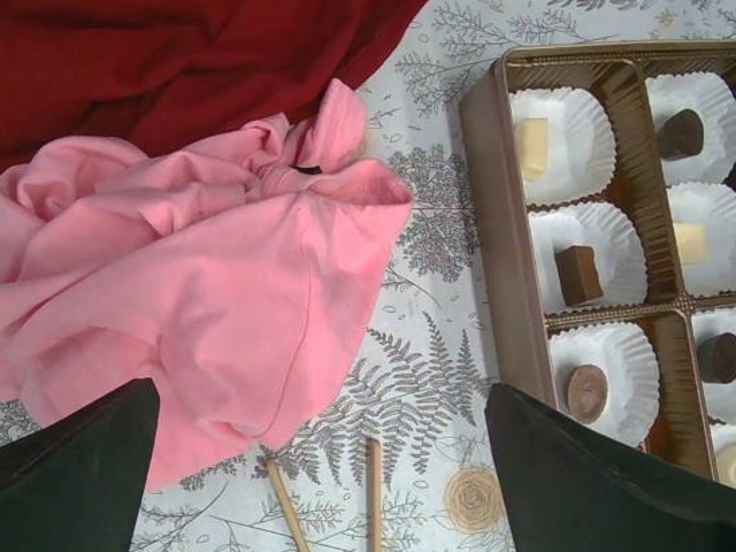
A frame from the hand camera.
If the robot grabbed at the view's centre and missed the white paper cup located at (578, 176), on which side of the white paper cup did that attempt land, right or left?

left

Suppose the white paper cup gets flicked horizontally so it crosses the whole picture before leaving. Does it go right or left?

left

